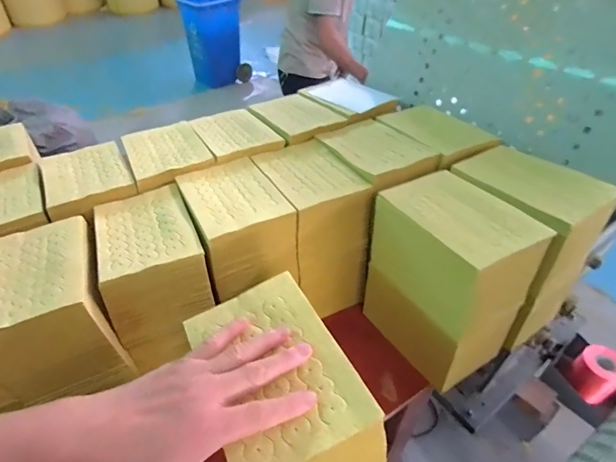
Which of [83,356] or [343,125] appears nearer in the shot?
[83,356]

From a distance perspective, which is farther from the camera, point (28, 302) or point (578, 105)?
point (578, 105)

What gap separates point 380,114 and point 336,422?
54.5cm

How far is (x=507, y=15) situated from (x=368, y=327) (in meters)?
0.537

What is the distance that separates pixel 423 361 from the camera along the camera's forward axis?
0.535 meters

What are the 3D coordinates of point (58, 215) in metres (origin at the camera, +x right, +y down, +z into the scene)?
(-0.335, -0.020, 0.477)

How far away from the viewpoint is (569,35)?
0.579 m

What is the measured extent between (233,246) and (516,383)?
1165mm

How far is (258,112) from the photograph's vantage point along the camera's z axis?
0.678 metres

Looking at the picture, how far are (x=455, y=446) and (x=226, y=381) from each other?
128.2cm

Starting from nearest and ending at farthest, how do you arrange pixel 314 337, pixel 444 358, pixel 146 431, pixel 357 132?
pixel 146 431 → pixel 314 337 → pixel 444 358 → pixel 357 132

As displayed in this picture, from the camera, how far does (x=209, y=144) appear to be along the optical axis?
0.595 meters

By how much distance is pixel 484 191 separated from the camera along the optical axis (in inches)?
20.26

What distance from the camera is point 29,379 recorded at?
38.3cm

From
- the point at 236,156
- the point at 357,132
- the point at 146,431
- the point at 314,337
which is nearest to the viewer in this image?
the point at 146,431

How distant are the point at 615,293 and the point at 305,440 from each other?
177.9cm

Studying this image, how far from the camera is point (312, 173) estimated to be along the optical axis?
1.824 feet

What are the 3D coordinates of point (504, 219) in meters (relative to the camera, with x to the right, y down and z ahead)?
(0.225, -0.014, 0.463)

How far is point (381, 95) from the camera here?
2.518 ft

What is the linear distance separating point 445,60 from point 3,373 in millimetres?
792

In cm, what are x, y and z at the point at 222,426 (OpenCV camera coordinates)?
(-6.2, 14.2, 27.0)

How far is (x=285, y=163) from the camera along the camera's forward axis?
0.576m

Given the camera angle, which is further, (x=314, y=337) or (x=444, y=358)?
(x=444, y=358)
